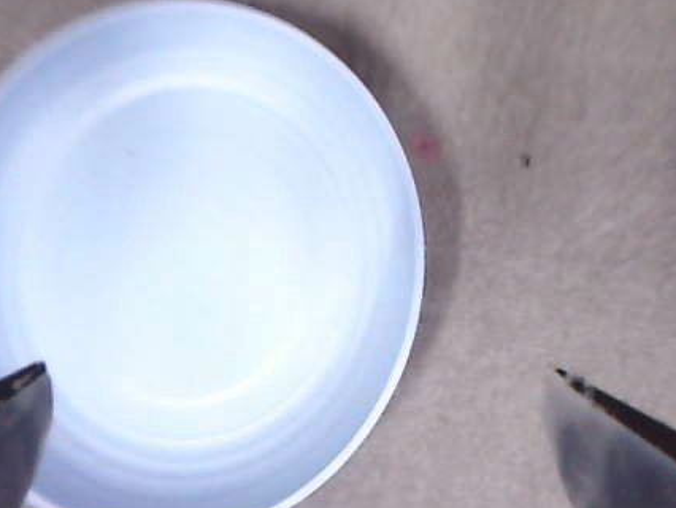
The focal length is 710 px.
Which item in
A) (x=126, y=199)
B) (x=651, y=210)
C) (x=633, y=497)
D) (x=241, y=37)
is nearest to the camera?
(x=633, y=497)

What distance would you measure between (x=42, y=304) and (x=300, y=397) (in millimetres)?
118

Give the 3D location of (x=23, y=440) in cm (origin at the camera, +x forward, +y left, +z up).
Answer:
(11.3, 5.0, -3.0)

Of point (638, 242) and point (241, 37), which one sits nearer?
point (638, 242)

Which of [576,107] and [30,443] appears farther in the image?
[576,107]

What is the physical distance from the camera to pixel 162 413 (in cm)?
28.4

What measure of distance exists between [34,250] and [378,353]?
0.508 feet

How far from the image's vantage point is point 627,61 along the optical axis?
25.7 centimetres

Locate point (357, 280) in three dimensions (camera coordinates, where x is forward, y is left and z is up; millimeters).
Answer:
(272, -8, -10)

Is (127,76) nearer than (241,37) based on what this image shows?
No

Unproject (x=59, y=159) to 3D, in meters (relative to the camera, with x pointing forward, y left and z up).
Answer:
(0.301, 0.119, 0.040)

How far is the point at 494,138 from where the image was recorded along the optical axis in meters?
0.265

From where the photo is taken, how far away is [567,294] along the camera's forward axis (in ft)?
0.842

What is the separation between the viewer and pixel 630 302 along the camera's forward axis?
0.827ft

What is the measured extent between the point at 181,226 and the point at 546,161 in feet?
0.469

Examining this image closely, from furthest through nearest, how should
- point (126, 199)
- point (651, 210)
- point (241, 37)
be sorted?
1. point (126, 199)
2. point (241, 37)
3. point (651, 210)

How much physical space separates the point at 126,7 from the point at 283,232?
0.120 m

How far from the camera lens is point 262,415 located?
0.276 meters

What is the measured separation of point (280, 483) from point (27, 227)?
15.3 centimetres

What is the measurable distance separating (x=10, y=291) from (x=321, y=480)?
159 millimetres

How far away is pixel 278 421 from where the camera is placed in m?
0.275

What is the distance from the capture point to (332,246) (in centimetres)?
27.5

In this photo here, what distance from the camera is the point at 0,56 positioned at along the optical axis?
0.311 metres
